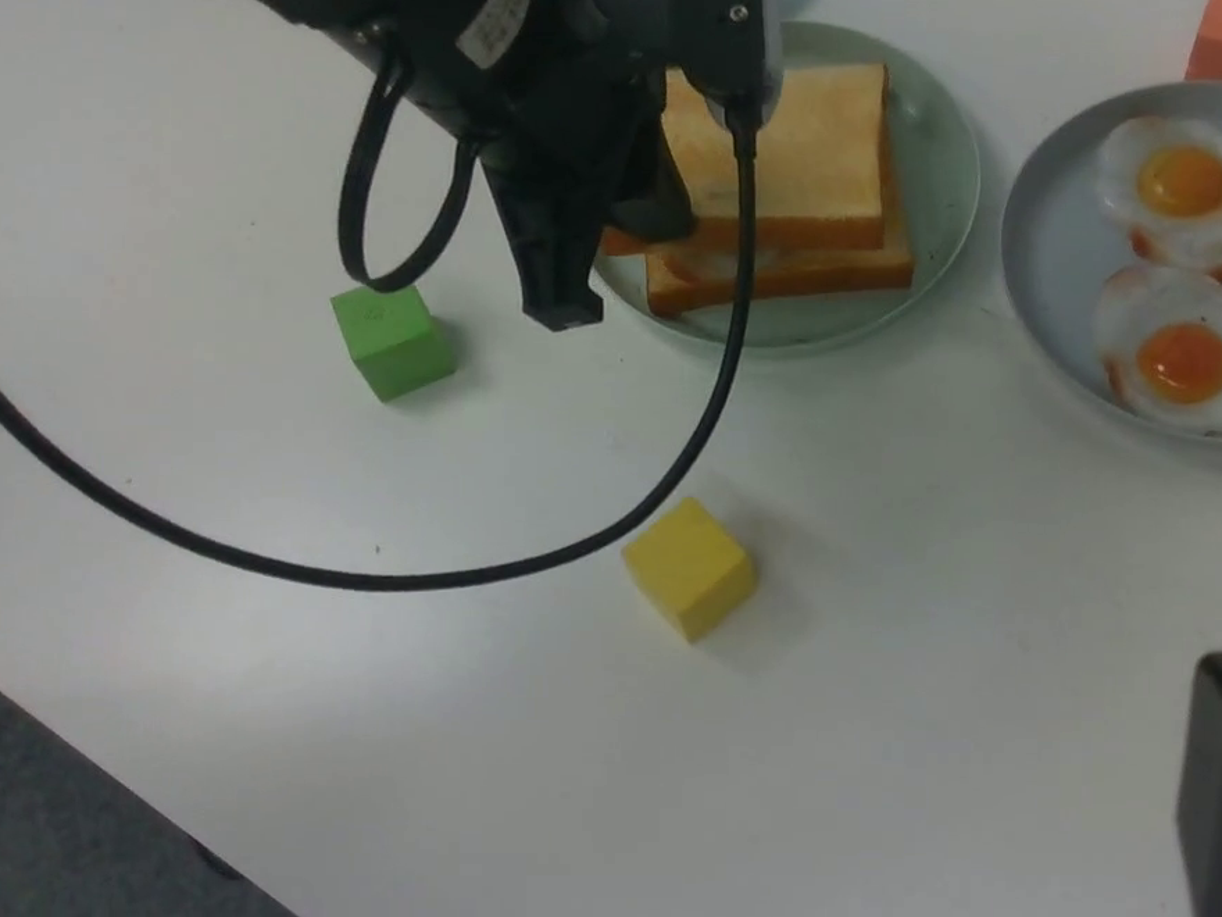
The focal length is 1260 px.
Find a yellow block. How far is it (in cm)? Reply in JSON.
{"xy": [689, 563], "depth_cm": 46.6}
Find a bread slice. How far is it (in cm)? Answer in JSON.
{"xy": [819, 150], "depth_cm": 53.9}
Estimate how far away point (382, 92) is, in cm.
37.8
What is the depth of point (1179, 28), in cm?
62.1
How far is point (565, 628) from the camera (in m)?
0.493
